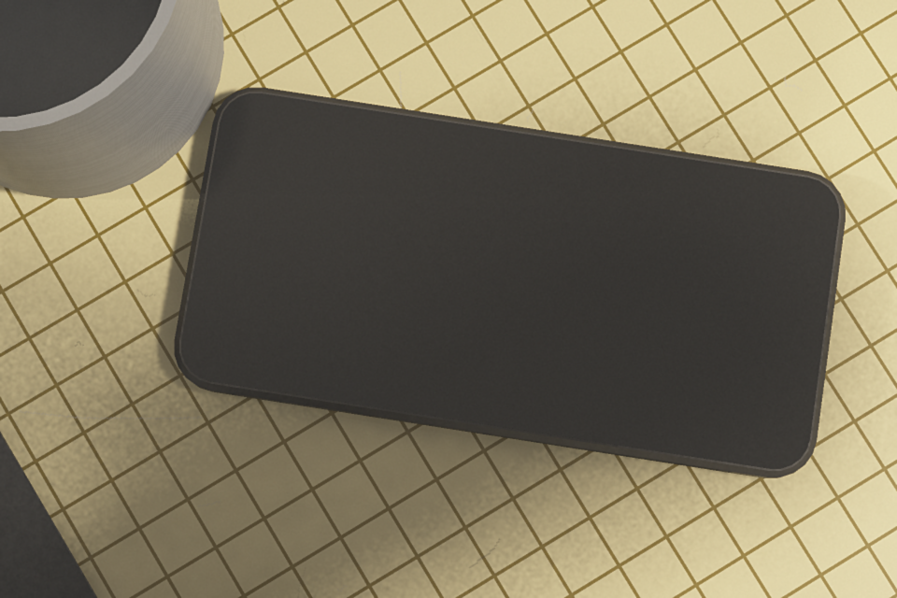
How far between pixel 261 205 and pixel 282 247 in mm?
12

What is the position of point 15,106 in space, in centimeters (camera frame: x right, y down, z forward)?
(-10.8, -4.8, 48.3)

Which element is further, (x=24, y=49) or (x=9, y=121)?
(x=24, y=49)

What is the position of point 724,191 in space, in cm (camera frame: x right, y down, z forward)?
(6.8, -2.7, 47.7)

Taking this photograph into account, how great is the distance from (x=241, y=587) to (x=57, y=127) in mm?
126

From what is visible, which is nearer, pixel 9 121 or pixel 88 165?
pixel 9 121

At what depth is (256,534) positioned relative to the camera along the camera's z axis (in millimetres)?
473

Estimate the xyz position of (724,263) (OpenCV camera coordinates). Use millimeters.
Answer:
(68, -9, 474)

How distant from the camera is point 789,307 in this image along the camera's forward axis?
0.473 metres

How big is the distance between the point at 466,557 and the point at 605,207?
9.2 cm

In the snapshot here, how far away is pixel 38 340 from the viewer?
1.573ft

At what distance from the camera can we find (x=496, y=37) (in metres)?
0.490

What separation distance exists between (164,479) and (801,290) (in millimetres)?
163

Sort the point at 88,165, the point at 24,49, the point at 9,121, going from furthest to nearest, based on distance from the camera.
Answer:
the point at 24,49 → the point at 88,165 → the point at 9,121

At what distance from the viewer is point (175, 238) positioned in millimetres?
483

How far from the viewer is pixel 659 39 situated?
19.31 inches

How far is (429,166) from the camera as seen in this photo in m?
0.477

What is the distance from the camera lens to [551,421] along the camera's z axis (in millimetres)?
469

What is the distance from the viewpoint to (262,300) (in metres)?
0.473

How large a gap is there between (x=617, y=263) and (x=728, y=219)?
0.030 m

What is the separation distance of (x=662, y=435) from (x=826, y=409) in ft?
0.141

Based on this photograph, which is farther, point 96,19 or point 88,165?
point 96,19

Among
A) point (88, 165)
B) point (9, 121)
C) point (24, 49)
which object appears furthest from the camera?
point (24, 49)
